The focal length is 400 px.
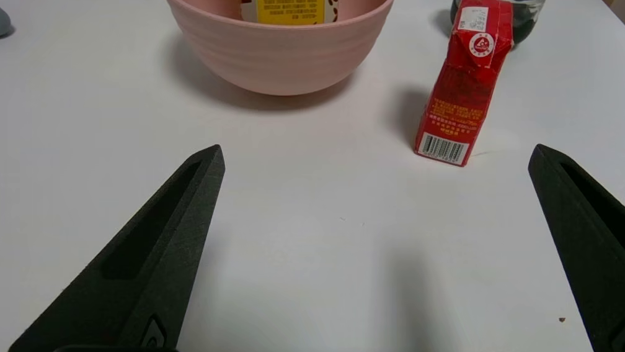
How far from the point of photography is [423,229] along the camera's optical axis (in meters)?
0.218

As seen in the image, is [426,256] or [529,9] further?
[529,9]

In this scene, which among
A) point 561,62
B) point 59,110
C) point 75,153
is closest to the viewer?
point 75,153

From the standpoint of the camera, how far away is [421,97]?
30.0 centimetres

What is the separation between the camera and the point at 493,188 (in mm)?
240

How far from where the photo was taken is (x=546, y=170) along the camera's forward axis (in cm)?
10.6

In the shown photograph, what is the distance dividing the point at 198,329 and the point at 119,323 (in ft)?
0.396

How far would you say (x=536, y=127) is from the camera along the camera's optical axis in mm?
283

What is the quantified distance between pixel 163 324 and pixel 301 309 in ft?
0.366

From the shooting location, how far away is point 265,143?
0.260m

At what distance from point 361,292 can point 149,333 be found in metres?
0.131

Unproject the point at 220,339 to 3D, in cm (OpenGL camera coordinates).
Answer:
(-3.9, -7.0, -17.6)

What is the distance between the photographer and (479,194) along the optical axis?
0.237 metres

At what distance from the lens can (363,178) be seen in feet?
0.794

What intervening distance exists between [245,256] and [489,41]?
160 millimetres

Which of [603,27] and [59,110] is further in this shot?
[603,27]

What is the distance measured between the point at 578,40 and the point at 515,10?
0.382 ft

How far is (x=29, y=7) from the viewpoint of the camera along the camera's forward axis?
0.364 meters

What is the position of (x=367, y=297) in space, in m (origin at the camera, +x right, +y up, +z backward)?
(0.027, -0.058, -0.190)

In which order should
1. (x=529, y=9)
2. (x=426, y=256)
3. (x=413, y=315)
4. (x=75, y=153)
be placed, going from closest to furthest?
(x=413, y=315)
(x=426, y=256)
(x=75, y=153)
(x=529, y=9)

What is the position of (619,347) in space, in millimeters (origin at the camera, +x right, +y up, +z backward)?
(59, -33, -72)

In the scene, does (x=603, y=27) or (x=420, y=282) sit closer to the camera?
(x=420, y=282)

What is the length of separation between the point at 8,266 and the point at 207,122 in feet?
0.425
